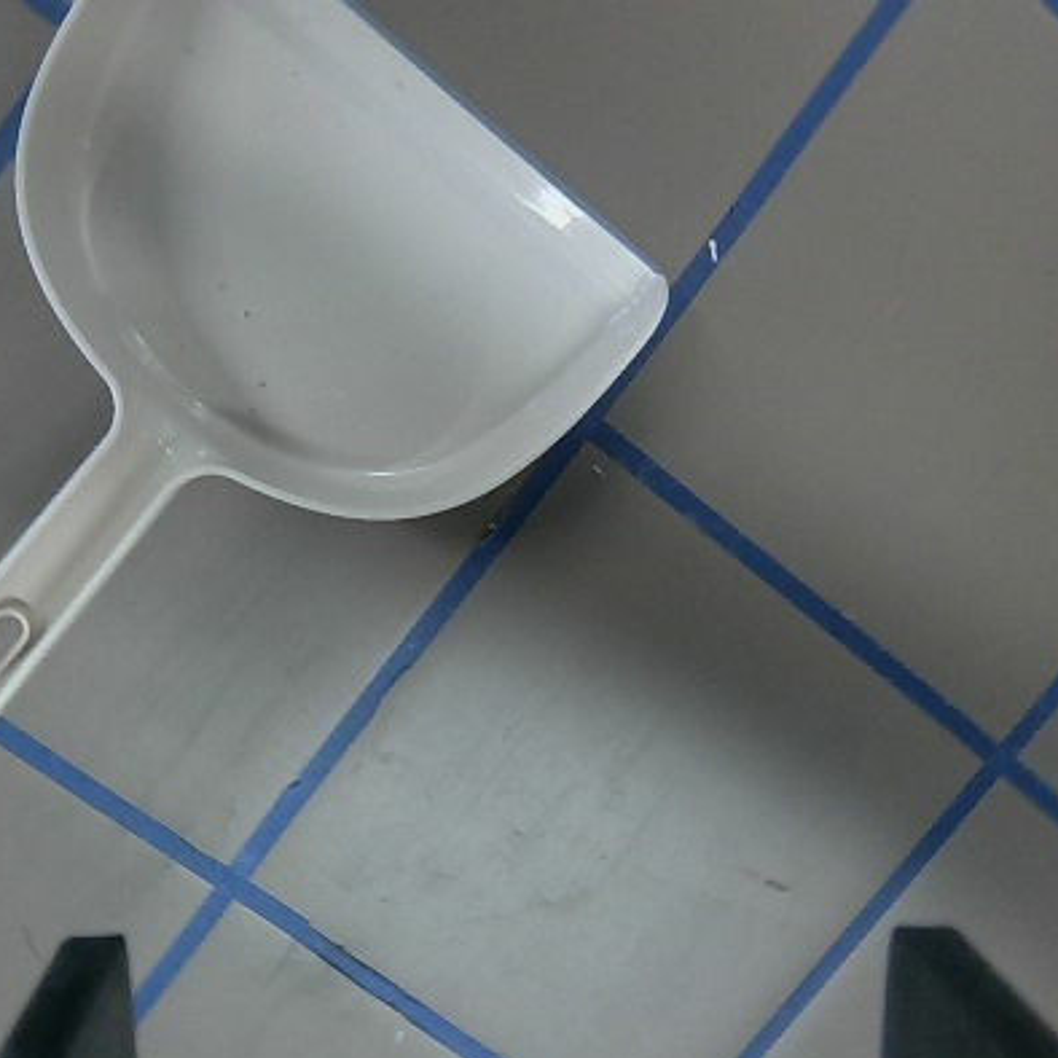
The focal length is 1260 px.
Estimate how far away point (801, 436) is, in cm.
51.1
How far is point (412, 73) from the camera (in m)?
0.471
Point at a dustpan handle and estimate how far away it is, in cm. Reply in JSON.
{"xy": [46, 578], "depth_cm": 42.1}
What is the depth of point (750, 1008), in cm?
55.6
